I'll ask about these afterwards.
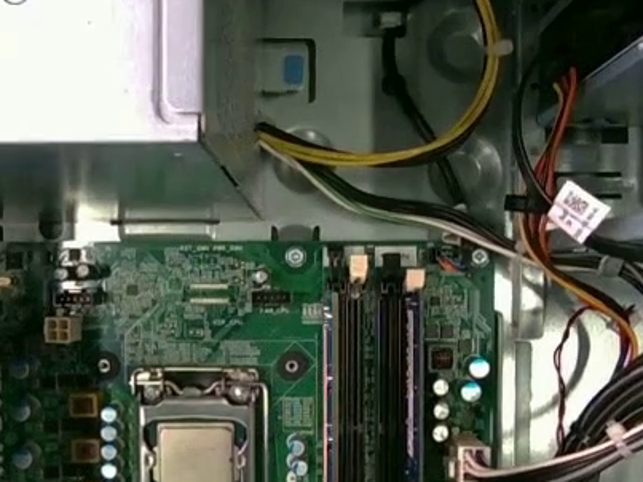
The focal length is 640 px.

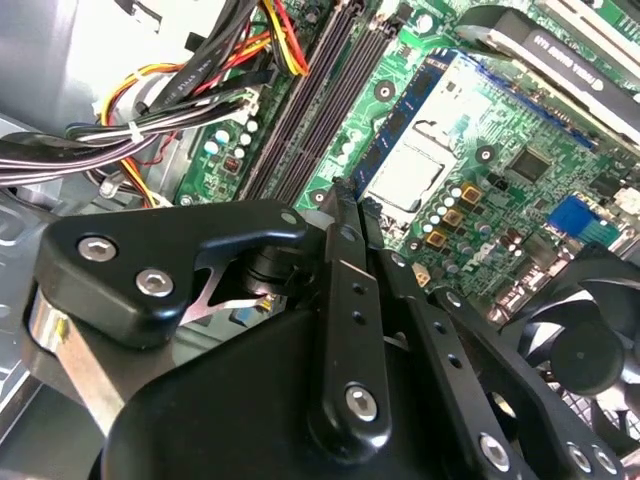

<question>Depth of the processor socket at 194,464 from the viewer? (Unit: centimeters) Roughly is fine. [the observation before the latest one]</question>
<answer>24 centimeters.</answer>
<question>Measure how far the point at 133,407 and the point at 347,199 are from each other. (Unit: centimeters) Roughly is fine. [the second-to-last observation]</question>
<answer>12 centimeters.</answer>
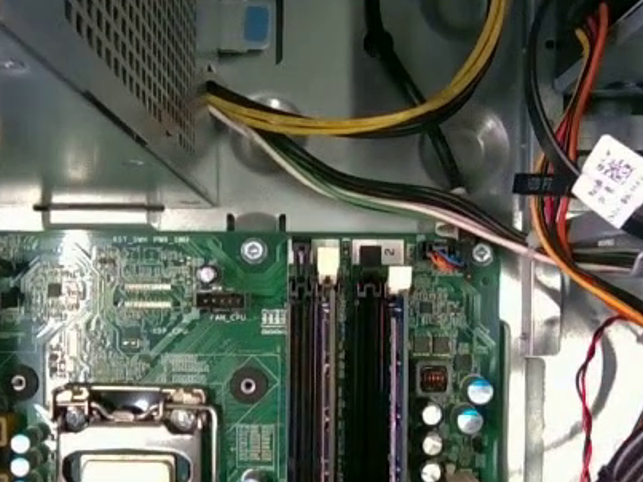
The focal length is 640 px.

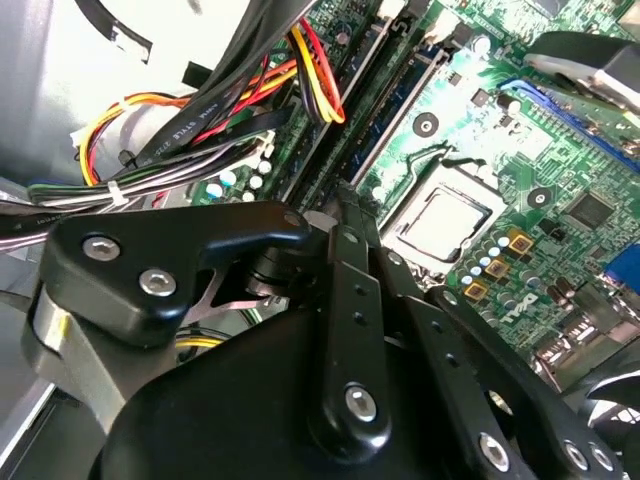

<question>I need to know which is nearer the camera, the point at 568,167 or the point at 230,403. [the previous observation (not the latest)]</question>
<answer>The point at 568,167.</answer>
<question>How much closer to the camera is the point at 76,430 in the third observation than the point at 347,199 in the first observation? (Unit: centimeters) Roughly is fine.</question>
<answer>5 centimeters.</answer>
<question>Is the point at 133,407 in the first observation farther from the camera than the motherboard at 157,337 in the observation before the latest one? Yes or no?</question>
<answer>Yes.</answer>
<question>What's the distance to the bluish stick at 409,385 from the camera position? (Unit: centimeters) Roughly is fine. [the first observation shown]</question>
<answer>23 centimeters.</answer>
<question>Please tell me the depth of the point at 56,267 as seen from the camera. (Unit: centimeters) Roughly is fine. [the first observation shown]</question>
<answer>25 centimeters.</answer>
